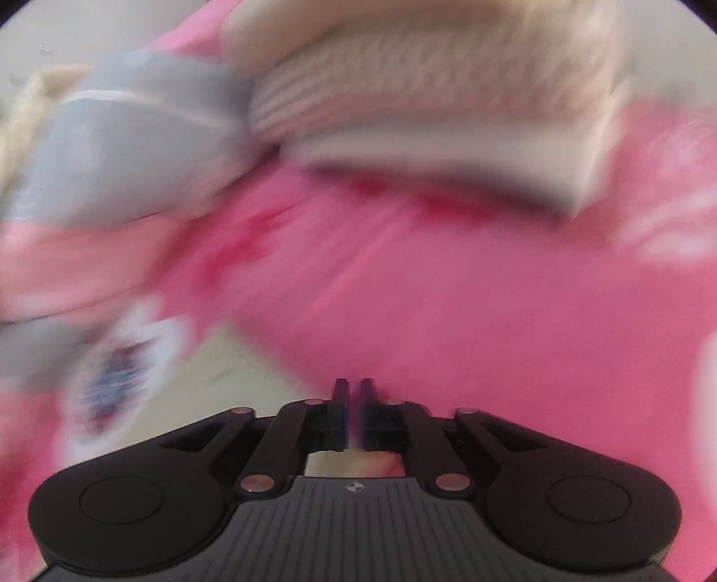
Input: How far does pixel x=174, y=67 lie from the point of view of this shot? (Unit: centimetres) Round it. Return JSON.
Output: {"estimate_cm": 26}
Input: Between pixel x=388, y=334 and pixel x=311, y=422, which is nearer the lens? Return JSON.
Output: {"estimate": "pixel x=311, y=422"}
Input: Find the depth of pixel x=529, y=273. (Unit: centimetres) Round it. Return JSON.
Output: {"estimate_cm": 19}
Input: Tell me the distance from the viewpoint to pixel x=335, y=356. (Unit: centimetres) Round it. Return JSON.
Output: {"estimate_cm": 19}
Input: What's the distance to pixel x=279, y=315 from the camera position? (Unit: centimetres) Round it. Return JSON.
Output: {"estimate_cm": 23}
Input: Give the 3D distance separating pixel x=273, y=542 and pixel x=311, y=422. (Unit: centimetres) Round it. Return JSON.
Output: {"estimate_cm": 5}
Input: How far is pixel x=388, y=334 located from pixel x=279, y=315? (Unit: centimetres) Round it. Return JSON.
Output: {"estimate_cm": 8}
